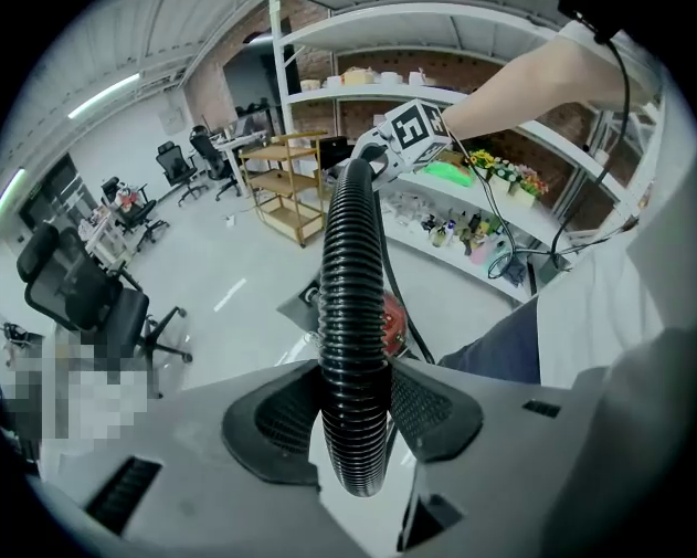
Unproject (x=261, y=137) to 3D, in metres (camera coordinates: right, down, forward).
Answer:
(-0.967, -1.557, 1.400)

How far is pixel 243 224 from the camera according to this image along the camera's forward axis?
1.55 meters

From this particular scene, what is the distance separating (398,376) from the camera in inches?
3.61

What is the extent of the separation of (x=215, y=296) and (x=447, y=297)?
63.68 inches

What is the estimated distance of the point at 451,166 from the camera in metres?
0.67

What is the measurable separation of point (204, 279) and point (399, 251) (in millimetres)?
1595

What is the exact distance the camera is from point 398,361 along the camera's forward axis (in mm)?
99

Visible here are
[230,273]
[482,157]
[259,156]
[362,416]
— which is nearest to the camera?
[362,416]

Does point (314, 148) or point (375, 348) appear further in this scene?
point (314, 148)

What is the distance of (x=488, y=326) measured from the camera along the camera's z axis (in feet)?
2.79

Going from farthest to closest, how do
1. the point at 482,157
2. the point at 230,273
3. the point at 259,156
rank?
the point at 230,273
the point at 259,156
the point at 482,157

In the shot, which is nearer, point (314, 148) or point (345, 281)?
point (345, 281)

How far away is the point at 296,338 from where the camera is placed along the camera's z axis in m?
0.87

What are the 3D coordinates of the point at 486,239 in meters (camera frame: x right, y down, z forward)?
(0.807, -0.235, 0.799)

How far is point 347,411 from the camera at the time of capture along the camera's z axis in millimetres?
88

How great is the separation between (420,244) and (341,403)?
44.40 inches

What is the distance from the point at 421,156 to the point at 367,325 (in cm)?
25.5

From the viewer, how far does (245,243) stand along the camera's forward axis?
53.91 inches

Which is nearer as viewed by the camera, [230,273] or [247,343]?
[247,343]

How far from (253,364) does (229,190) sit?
8.995 feet

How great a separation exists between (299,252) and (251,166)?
2216 millimetres

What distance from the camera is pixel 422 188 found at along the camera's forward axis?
4.264 ft

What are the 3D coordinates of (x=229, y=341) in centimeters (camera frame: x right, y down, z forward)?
(-71.8, 37.7, 85.2)
